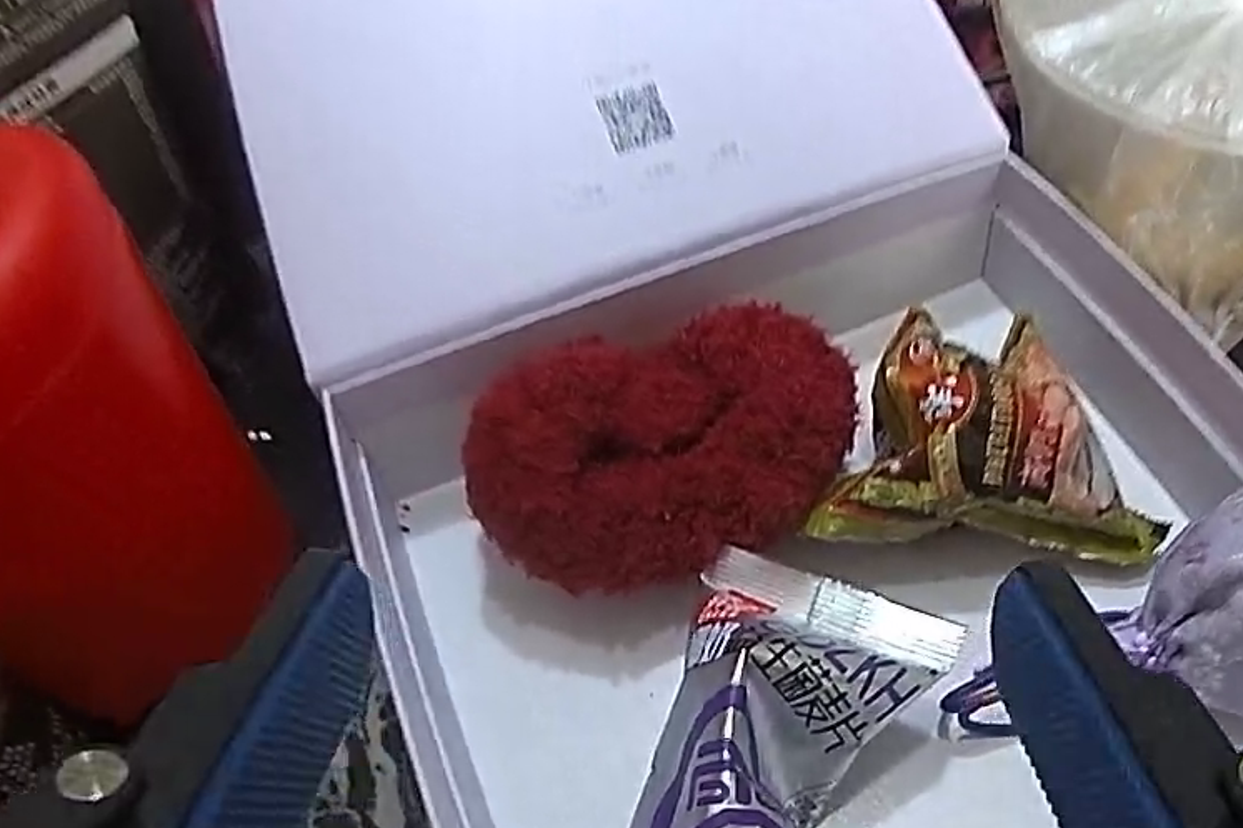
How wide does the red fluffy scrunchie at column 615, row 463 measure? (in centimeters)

My estimate is 5.9 centimeters.

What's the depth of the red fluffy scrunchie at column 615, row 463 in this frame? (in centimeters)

Looks like 25.1 centimeters.

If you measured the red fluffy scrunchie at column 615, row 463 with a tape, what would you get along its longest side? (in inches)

Estimated 4.0 inches.

